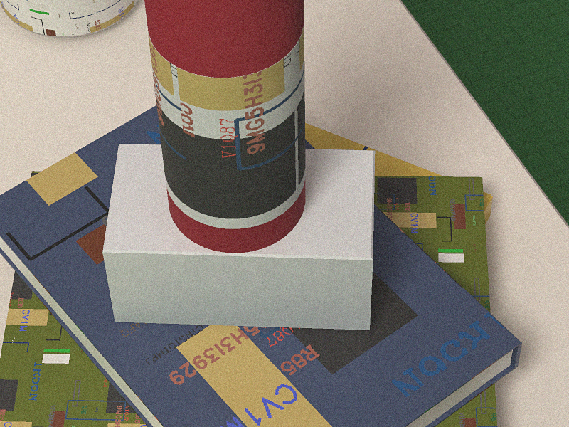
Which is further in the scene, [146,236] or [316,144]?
[316,144]

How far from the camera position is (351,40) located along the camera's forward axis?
30.93 inches

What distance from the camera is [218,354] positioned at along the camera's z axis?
0.62 meters

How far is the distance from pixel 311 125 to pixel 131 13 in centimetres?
12.8

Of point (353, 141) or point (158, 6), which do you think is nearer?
point (158, 6)

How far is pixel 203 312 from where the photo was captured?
622 millimetres

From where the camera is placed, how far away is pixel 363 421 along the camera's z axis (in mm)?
601

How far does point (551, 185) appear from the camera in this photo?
1679 mm

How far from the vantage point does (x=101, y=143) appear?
0.69 meters

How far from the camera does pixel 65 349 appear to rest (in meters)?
0.65

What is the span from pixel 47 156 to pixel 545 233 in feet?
0.77

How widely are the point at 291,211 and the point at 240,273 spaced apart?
0.107 feet

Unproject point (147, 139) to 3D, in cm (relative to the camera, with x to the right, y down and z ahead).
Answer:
(-6.0, -3.2, 69.1)

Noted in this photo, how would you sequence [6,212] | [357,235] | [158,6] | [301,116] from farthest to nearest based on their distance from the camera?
[6,212]
[357,235]
[301,116]
[158,6]

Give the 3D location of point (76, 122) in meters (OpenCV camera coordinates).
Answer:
(-0.100, -0.044, 0.755)

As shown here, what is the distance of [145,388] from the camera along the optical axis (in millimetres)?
612

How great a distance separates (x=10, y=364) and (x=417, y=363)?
165mm

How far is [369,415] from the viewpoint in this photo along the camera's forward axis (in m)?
0.60

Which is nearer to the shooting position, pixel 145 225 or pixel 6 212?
pixel 145 225

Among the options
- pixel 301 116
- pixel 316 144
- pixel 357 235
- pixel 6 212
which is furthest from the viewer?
pixel 316 144

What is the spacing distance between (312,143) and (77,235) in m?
0.13

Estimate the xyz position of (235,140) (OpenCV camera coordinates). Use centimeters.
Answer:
(-1.7, -2.5, 54.1)

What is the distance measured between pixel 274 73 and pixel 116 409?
174mm
